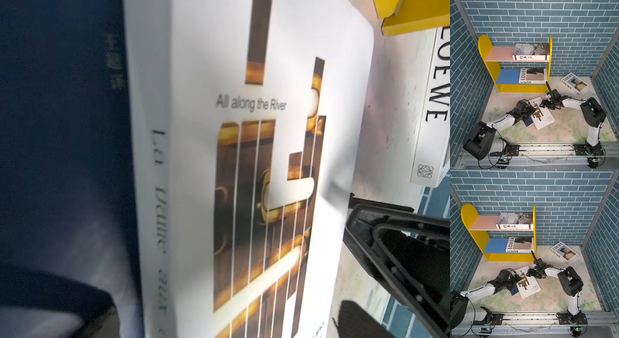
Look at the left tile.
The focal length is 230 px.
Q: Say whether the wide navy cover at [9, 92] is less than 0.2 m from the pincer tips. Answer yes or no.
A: Yes.
